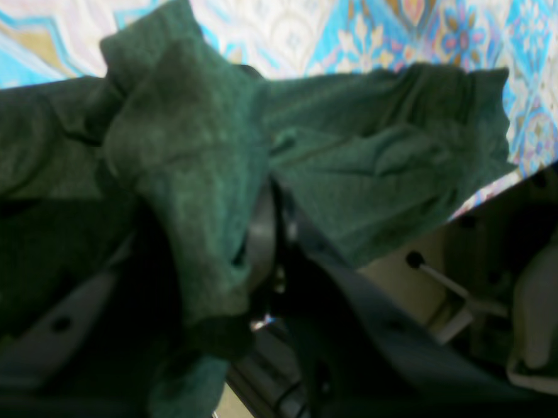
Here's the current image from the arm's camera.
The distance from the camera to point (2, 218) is 12.9 centimetres.
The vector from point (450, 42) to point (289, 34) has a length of 18.2 centimetres.
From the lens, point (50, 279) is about 13.8 centimetres away.
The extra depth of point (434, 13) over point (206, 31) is 11.6 centimetres.
